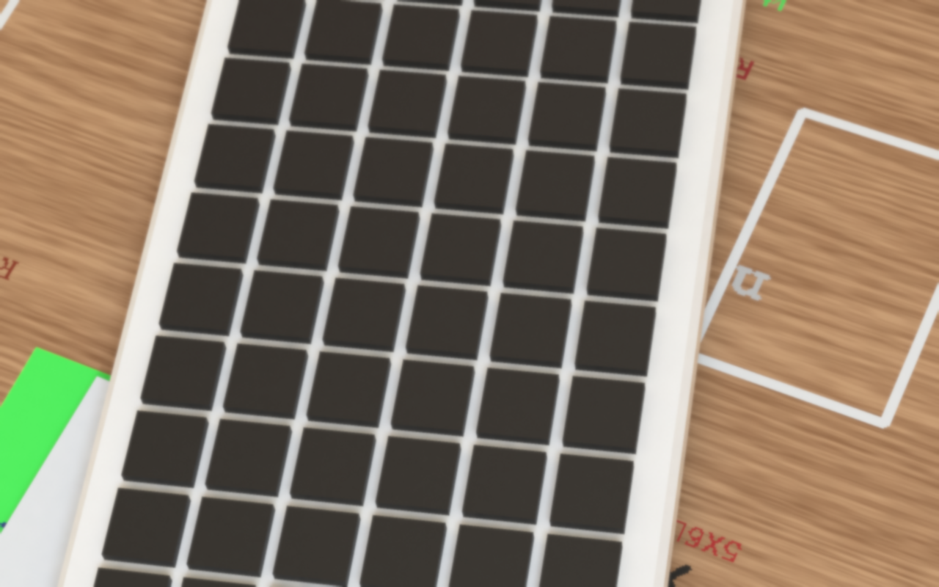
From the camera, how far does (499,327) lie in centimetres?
57.4

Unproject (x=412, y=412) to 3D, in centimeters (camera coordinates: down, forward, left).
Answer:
(2.6, 56.6, 1.2)

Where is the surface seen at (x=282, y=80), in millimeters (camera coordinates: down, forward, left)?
(-51, 613, 44)

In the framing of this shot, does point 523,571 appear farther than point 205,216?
No

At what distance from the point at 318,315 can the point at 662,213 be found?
8.1 centimetres

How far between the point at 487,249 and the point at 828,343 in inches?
3.16

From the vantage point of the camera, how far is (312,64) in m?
0.614

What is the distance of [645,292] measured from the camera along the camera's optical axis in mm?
574

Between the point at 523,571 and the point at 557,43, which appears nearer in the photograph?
the point at 523,571

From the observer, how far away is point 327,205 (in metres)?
0.594

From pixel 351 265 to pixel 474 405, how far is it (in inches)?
1.77

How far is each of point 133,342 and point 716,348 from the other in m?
0.132

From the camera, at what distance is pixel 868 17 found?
0.628 m

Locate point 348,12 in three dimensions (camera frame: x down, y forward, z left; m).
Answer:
(-0.067, 0.620, 0.029)

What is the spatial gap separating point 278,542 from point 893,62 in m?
0.191

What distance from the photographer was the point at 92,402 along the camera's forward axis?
59.4 cm

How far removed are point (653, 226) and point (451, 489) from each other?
79 millimetres

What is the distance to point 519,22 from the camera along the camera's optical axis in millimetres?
614

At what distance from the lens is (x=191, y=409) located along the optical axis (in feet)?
1.886

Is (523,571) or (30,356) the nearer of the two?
(523,571)

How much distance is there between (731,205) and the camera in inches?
23.86
